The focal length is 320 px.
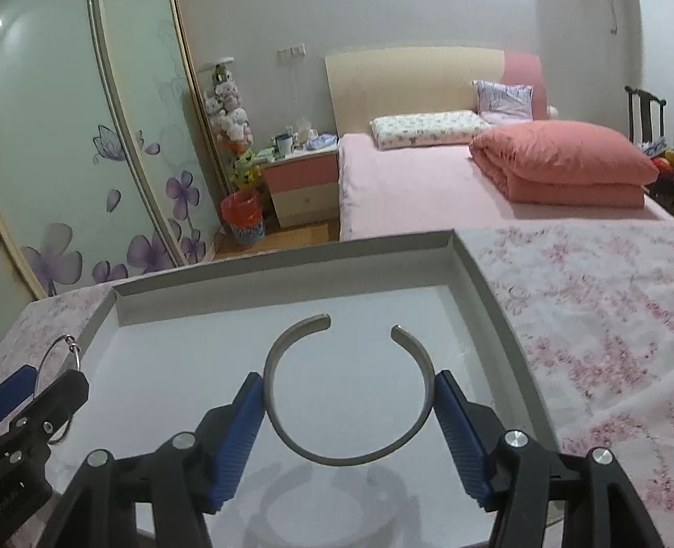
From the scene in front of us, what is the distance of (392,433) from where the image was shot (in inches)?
5.79

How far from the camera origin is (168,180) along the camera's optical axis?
4.961ft

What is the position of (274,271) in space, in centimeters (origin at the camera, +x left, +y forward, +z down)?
(5.0, 25.3, -0.2)

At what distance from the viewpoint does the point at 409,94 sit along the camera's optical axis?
5.779 ft

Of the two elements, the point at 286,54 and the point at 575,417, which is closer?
the point at 575,417

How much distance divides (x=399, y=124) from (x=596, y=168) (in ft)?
3.63

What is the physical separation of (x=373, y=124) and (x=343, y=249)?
174.3 cm

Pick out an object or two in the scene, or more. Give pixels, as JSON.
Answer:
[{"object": "open silver cuff bracelet", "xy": [346, 459]}]

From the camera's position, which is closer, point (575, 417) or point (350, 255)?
point (575, 417)

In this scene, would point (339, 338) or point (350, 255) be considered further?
point (350, 255)

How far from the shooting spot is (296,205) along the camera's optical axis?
6.400 ft

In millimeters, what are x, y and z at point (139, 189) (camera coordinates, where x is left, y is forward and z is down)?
(954, 1287, -424)

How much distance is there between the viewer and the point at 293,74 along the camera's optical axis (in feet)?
5.79

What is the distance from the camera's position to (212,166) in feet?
6.68

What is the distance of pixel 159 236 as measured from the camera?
1434 millimetres

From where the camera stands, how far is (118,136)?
3.644 feet

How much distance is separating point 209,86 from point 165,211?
92.3cm

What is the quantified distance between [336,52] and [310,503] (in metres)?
2.19
